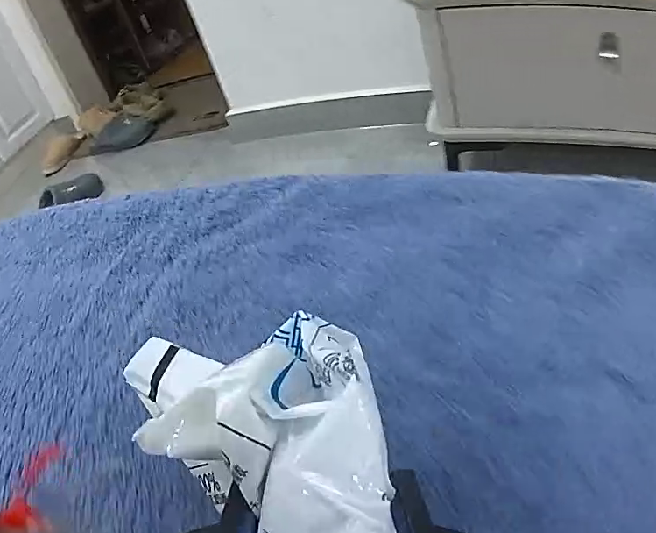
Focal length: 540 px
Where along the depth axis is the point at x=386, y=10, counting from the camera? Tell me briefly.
Maybe 110.2 centimeters.
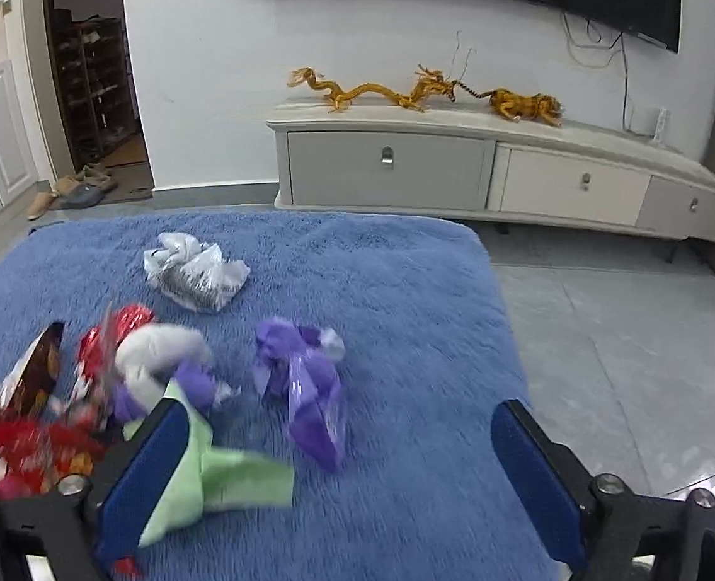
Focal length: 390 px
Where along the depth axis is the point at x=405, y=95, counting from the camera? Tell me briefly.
Maybe 116.1 centimeters.
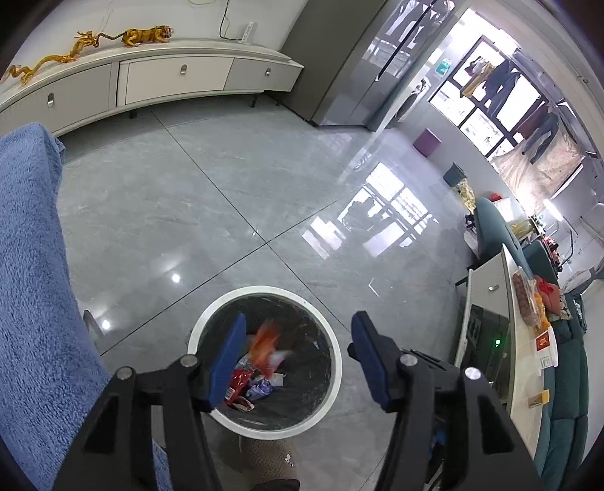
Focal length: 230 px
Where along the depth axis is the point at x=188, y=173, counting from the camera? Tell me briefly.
Maybe 78.1 centimeters.
